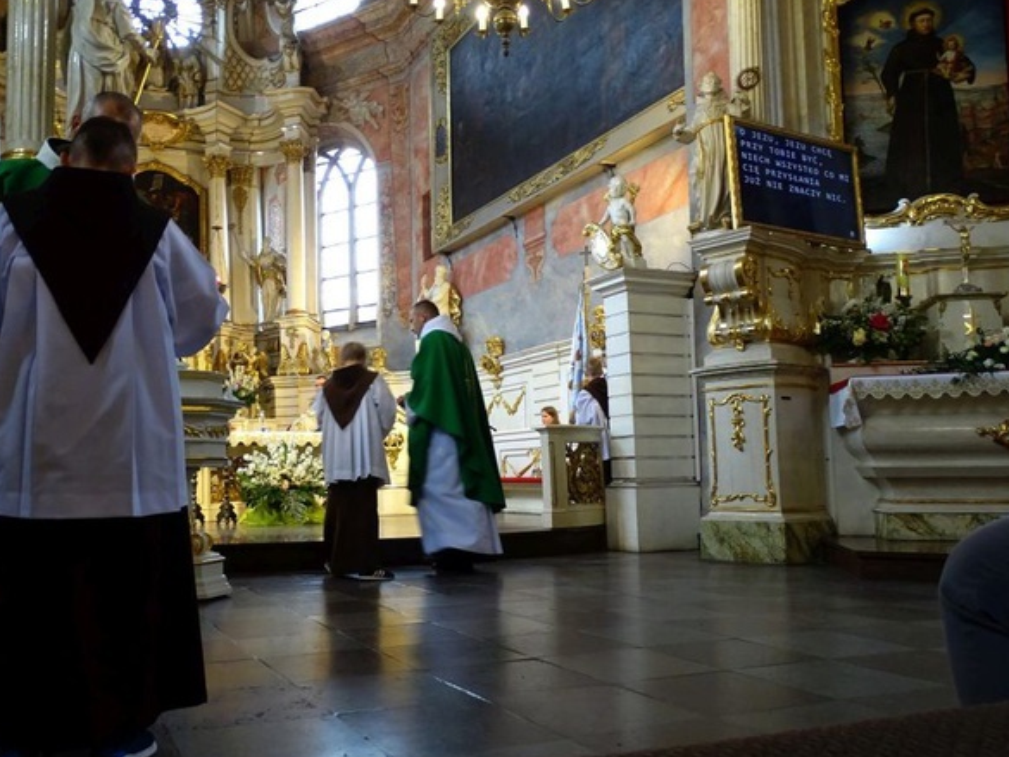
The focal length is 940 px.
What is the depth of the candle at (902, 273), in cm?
748.0
